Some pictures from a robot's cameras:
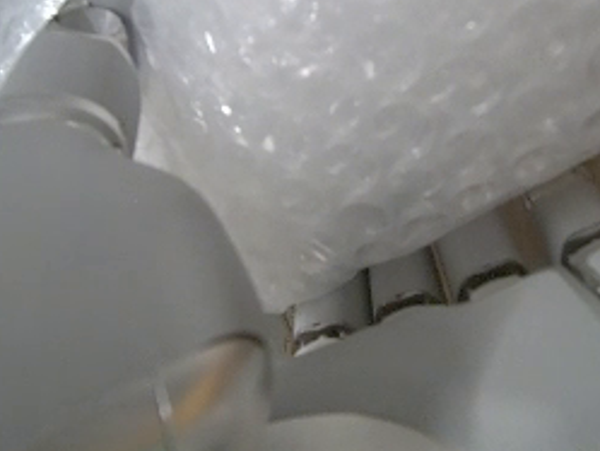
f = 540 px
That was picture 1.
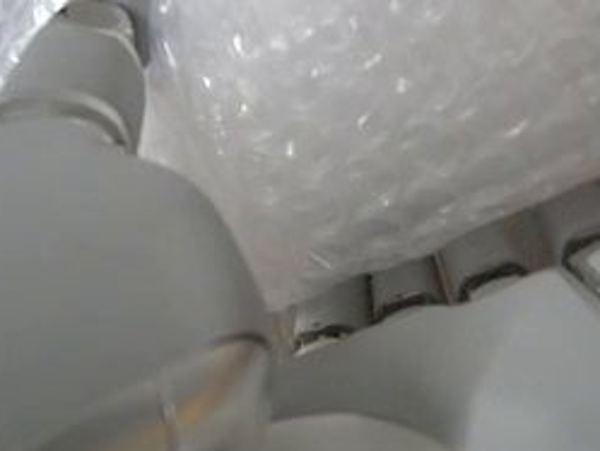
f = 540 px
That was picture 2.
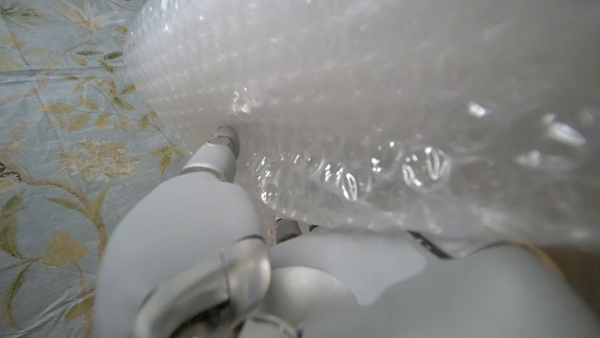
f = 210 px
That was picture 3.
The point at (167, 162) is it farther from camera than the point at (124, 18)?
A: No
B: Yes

A

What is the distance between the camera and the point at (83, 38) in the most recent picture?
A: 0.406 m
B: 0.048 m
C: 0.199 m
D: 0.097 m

A

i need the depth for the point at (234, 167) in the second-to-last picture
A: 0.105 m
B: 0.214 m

A

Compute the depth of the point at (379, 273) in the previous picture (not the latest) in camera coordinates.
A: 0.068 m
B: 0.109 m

B

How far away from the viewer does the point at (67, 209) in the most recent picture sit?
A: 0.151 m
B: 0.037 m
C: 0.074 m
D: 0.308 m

D

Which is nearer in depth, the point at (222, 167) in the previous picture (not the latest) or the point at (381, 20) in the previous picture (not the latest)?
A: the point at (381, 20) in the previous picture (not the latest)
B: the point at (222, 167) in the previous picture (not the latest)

A

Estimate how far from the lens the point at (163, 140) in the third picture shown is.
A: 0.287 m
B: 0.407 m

B

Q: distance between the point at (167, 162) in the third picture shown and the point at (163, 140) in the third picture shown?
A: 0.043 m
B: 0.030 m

A

